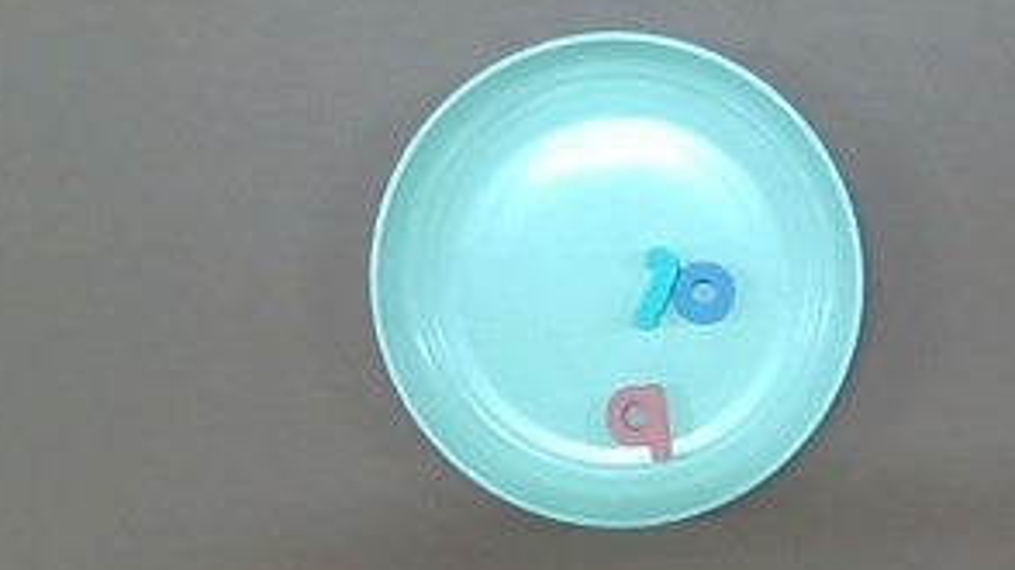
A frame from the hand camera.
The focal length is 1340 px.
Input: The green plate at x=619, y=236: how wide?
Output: 19.8 centimeters
